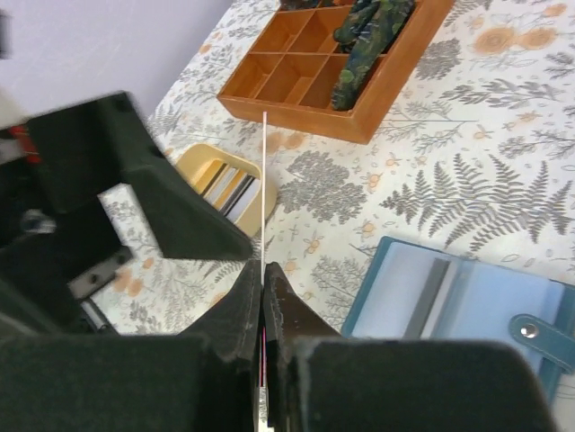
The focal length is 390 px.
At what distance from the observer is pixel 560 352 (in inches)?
10.24

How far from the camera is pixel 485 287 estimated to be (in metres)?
0.310

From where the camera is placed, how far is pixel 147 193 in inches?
8.48

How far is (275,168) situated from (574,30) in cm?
34.2

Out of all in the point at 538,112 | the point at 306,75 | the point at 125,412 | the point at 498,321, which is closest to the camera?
the point at 125,412

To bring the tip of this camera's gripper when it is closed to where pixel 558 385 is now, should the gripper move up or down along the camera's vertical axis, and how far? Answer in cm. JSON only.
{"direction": "down", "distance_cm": 9.4}

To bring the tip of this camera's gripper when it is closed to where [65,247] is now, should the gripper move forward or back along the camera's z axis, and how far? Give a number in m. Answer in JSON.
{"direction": "forward", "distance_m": 0.053}

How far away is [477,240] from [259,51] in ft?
1.418

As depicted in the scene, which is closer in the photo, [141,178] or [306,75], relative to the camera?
[141,178]

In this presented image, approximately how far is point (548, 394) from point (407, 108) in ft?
1.011

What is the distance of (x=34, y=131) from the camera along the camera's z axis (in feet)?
0.597

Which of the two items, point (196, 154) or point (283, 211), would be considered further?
point (196, 154)

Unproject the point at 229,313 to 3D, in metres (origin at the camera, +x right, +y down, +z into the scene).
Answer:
(-0.014, 0.023, 0.090)

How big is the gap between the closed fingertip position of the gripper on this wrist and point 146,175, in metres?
0.100

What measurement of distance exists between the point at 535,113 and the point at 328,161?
0.691ft

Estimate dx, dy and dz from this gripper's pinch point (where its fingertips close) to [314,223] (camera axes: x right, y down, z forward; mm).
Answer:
(38, -11, 291)

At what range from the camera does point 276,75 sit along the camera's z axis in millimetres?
549

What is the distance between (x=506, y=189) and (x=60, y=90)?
29.41 inches

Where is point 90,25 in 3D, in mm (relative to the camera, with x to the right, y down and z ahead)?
(-374, -360, 713)

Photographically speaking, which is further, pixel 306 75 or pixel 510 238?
pixel 306 75

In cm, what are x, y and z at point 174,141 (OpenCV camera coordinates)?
(-20.3, -13.3, 68.8)

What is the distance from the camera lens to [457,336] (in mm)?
304

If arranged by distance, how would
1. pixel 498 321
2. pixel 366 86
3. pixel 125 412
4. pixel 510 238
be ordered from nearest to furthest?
pixel 125 412
pixel 498 321
pixel 510 238
pixel 366 86

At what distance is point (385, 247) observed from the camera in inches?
14.63

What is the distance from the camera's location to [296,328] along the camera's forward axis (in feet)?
0.268

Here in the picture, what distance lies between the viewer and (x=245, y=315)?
0.088 meters

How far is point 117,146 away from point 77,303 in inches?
3.45
